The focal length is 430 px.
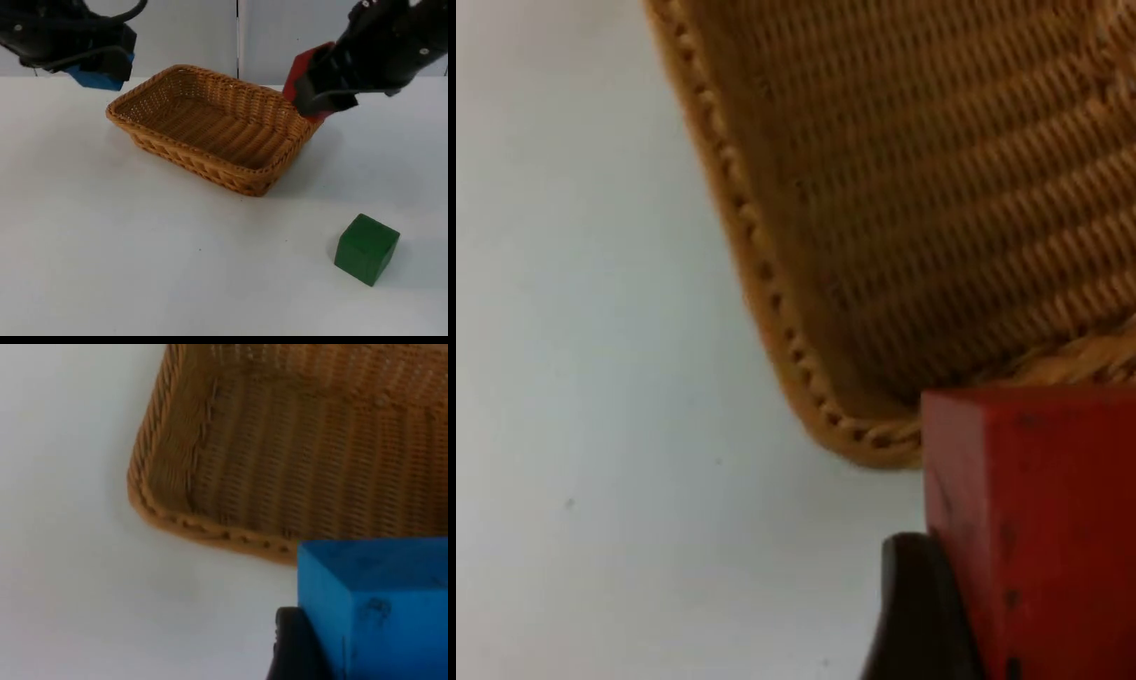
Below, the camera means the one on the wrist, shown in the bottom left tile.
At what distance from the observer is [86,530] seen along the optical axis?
32.0 cm

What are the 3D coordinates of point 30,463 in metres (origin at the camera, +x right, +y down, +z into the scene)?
(-0.152, -0.044, 0.335)

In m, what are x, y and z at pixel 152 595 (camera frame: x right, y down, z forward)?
(-0.053, 0.054, 0.307)

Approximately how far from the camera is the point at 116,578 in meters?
0.309

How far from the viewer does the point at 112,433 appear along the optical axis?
350 millimetres

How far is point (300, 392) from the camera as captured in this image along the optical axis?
36.3cm

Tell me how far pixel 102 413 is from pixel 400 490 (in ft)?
0.812

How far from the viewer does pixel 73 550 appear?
314 mm

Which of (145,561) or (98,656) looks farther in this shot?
(145,561)

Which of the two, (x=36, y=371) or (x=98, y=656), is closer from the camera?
(x=98, y=656)

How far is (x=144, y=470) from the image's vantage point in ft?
0.877

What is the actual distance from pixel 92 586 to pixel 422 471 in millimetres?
268

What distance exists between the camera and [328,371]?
350mm

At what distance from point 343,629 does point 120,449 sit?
293mm

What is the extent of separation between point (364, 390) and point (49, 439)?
25.8 centimetres

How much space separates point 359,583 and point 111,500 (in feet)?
0.891

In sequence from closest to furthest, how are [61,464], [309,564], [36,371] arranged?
[309,564], [61,464], [36,371]

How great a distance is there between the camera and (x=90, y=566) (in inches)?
12.24

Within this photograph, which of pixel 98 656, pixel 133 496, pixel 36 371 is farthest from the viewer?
pixel 36 371

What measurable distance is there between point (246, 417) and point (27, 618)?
0.727 feet

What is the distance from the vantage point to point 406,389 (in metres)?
0.352

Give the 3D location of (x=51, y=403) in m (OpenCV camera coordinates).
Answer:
(-0.144, -0.095, 0.355)
